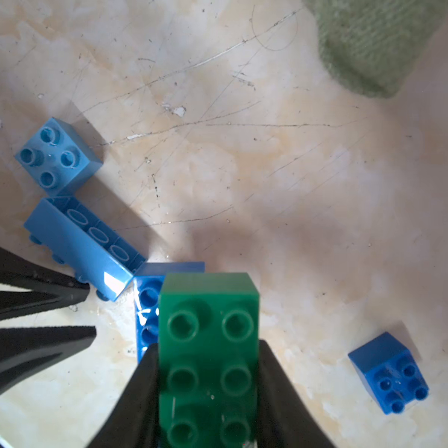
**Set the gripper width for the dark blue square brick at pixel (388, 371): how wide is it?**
1.3 inches

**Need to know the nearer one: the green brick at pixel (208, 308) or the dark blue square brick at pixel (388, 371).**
the green brick

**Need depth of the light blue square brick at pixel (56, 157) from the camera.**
5.8 inches

